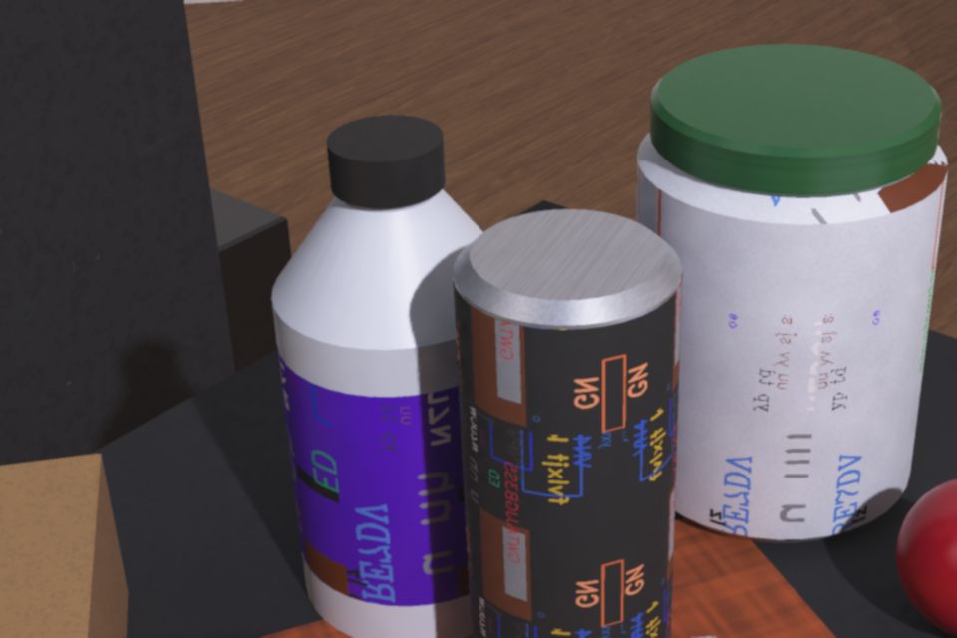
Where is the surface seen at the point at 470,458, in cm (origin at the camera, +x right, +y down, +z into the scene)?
(-0.2, 3.4, 37.5)

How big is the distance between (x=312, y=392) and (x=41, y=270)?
17.48 inches

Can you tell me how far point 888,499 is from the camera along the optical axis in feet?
1.56

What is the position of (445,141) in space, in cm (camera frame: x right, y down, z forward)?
(-6.5, -34.7, 302.7)

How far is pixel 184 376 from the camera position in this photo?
912 millimetres

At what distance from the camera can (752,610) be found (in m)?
0.45

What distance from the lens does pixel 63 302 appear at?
2.712 ft

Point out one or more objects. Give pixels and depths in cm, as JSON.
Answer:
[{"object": "bottle", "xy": [379, 387], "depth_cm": 39.8}]

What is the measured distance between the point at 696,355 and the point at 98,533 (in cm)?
17.4

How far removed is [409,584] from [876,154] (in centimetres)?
17.2

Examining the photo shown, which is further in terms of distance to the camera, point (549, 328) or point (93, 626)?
point (93, 626)

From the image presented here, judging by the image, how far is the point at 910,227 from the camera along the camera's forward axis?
0.42m

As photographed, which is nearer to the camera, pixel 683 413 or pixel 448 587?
pixel 448 587

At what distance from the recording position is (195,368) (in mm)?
917

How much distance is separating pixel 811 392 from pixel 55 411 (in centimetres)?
52.0

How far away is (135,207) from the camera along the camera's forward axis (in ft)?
2.77

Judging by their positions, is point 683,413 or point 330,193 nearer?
point 683,413

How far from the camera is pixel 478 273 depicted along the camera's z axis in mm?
351
